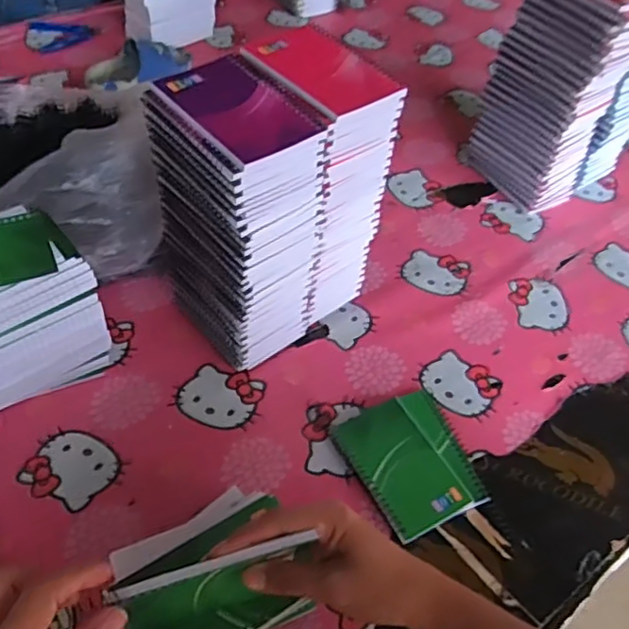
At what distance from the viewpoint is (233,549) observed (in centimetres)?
39.0

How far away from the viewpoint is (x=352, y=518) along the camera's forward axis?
41.3cm

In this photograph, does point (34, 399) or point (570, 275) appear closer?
point (34, 399)

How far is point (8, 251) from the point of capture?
1.794 feet

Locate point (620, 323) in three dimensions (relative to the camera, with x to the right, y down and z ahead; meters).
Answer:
(0.381, 0.011, 0.783)

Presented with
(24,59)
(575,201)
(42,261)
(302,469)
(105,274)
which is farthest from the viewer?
(24,59)

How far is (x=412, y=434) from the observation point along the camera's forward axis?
64.3cm

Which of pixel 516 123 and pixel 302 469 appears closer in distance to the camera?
pixel 302 469

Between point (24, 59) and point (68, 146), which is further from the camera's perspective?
point (24, 59)

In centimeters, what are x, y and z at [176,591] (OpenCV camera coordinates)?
(-9.5, 19.0, 43.0)

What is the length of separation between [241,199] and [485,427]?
366mm

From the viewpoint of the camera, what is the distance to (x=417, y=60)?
121.0 centimetres

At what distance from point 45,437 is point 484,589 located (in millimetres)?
444

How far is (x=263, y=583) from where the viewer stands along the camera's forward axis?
1.330 feet

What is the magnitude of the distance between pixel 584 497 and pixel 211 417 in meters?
0.382

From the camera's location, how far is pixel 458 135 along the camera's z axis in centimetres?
103.7

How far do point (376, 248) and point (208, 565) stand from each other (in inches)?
20.90

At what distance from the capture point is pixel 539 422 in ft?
2.224

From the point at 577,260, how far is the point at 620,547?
0.386 m

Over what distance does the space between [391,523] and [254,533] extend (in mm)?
227

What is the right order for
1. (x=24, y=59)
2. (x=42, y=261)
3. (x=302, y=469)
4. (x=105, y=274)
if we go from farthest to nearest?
1. (x=24, y=59)
2. (x=105, y=274)
3. (x=302, y=469)
4. (x=42, y=261)

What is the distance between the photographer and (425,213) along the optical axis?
34.62 inches

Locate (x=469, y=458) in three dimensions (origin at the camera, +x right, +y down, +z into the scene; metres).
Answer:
(0.159, 0.147, 0.642)
